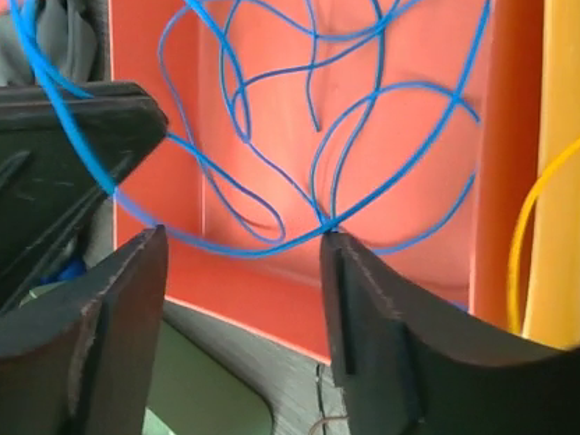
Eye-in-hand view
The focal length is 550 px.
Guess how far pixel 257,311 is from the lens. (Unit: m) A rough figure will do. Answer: about 0.24m
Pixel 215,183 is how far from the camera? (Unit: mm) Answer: about 304mm
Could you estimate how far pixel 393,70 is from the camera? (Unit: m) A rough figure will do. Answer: about 0.23m
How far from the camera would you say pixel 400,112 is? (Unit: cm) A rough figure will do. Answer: about 23cm
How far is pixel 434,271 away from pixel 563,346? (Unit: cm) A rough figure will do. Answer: about 6cm
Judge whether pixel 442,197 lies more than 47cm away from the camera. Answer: nope
